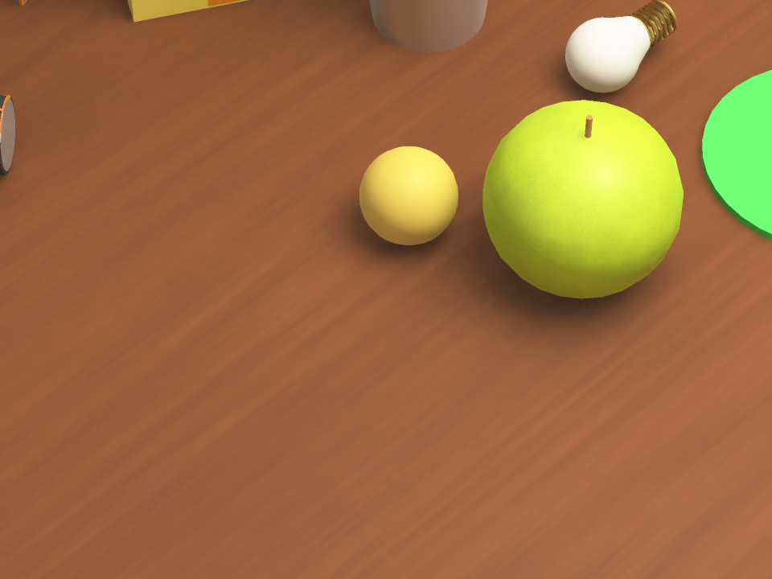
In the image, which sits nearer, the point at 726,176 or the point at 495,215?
the point at 495,215

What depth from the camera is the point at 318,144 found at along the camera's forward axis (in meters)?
1.07

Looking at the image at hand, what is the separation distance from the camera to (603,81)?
107.3 cm

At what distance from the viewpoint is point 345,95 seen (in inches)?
42.92

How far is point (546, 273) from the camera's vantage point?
98.3 centimetres

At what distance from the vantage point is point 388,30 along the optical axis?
3.626 ft

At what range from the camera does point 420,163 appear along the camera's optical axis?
101.1 centimetres

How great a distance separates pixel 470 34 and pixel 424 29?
0.96 inches

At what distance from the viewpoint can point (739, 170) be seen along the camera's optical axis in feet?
3.46

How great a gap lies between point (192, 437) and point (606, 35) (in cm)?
25.1

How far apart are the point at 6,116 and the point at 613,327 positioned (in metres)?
0.26

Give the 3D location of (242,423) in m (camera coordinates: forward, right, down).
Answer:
(0.978, -0.055, 0.051)

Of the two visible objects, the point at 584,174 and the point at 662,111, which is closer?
the point at 584,174

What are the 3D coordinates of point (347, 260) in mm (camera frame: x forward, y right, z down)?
(1031, -15, -12)

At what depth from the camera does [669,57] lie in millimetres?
1104

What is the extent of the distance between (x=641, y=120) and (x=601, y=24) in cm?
9.0

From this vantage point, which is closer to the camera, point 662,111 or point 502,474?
point 502,474
